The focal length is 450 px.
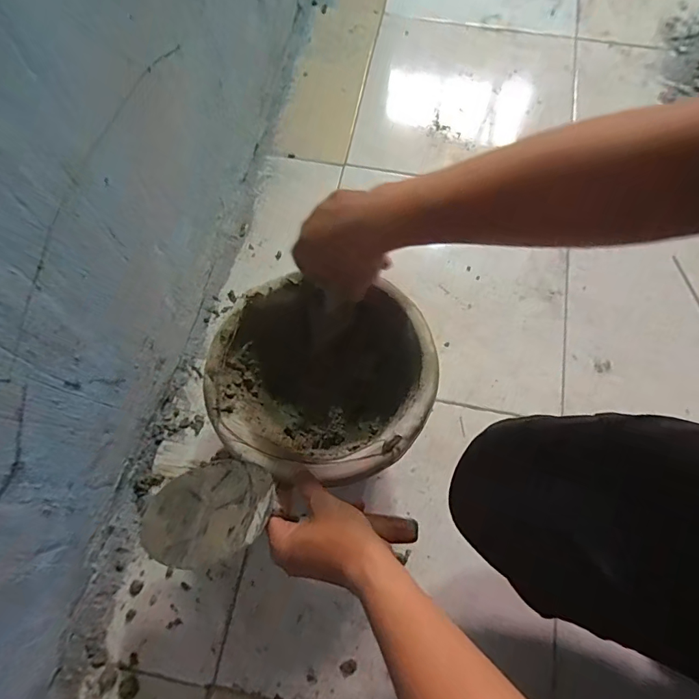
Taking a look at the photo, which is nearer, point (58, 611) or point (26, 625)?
point (26, 625)

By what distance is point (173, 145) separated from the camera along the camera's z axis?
0.562 meters

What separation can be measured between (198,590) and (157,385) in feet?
0.902

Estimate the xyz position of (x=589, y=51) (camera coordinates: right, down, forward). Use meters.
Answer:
(0.485, -0.602, 0.900)

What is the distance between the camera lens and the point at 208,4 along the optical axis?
0.575 metres

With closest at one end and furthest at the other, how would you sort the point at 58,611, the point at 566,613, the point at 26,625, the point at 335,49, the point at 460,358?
the point at 566,613
the point at 26,625
the point at 58,611
the point at 460,358
the point at 335,49

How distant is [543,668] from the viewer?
1.700 feet

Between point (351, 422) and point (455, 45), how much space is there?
825 millimetres

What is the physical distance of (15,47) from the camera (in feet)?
1.086

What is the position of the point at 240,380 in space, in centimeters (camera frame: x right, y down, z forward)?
(-13.5, 3.8, 55.2)

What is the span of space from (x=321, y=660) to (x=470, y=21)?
1.207 m

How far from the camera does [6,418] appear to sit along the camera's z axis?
379 mm

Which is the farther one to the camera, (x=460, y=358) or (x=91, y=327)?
(x=460, y=358)

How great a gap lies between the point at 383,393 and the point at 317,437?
115 millimetres

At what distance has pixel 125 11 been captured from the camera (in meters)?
0.436

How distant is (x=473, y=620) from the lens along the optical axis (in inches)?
21.85

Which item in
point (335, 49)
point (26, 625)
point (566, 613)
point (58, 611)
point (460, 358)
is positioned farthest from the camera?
point (335, 49)

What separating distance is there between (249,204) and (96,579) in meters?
0.601

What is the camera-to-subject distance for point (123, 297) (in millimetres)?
507

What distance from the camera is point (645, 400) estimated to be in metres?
0.652

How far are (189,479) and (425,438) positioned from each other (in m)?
0.321

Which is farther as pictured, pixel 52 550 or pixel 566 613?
pixel 52 550

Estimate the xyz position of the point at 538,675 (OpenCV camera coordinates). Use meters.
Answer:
(0.217, 0.375, 0.512)
